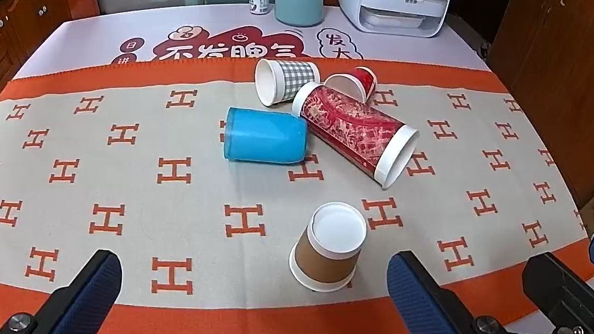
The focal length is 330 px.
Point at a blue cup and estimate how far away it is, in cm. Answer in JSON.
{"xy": [253, 137], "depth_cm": 42.5}
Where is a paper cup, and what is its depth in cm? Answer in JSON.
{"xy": [280, 80], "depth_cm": 49.7}
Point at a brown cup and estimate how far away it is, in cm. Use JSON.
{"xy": [324, 256], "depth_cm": 29.7}
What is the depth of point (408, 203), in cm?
42.1
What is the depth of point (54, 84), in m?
0.607
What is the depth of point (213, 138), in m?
0.500
